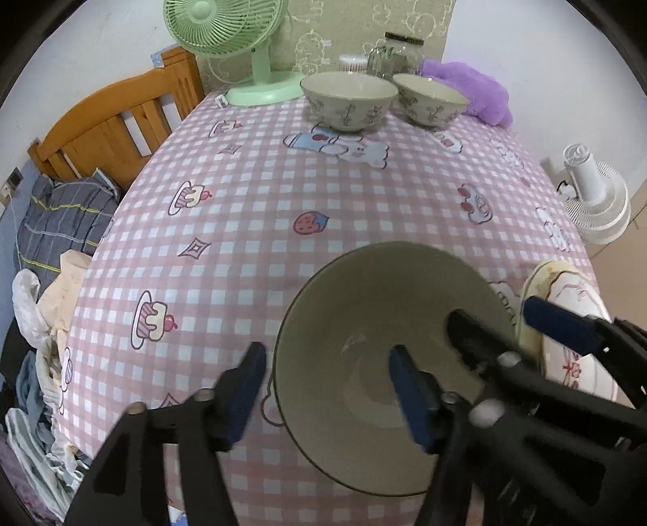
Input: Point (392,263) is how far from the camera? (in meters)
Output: 0.129
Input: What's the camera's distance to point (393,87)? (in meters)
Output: 0.247
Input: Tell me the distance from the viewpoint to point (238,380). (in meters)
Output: 0.081
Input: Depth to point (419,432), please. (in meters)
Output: 0.066
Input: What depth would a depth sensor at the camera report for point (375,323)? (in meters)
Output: 0.144
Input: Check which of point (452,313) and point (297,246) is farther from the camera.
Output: point (297,246)
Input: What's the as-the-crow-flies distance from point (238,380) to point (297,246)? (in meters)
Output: 0.147
